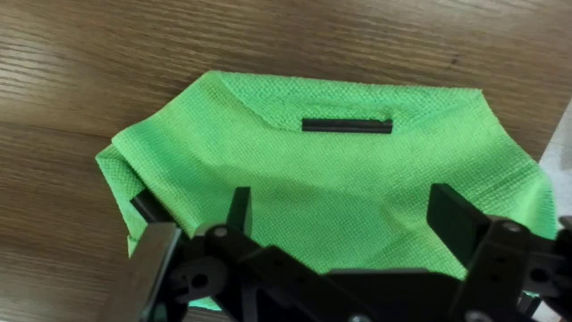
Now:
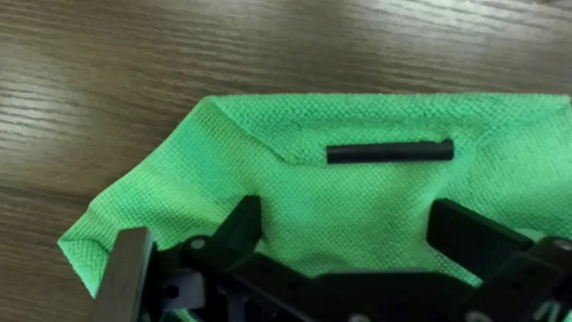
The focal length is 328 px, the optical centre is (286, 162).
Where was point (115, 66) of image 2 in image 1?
[93, 28]
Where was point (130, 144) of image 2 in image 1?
[107, 91]
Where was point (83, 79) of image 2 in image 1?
[67, 37]
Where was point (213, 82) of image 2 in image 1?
[171, 43]
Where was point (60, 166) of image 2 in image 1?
[51, 107]
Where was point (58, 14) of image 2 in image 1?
out of view
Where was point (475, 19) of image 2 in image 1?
out of view
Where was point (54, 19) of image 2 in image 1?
out of view
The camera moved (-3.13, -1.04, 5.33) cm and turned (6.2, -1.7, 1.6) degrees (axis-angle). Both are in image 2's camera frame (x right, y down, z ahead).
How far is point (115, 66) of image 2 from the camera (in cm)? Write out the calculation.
Same point in image 1: (93, 28)
Lens distortion: small
With the camera's turn undone = (93, 28) rotated by (-6.2, 1.7, -1.6) degrees = (109, 75)
Shift in y = 75 - 66 = 9 px, too small to triangulate
Depth ~ 16.0 cm
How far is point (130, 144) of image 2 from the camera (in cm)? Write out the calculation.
Same point in image 1: (107, 91)
Lens distortion: small
With the camera's turn undone = (107, 91) rotated by (-6.2, 1.7, -1.6) degrees = (121, 133)
Shift in y = 133 - 144 = -11 px
Pixels from centre = 133 - 162 = -29 px
Depth = (focal length * move down - pixels from centre * move ahead) / shift = (328 * (-1.04) - (-29) * 5.33) / (-11) = (-341.12 - (-154.57)) / (-11) = -186.55 / (-11) = 17.0 cm
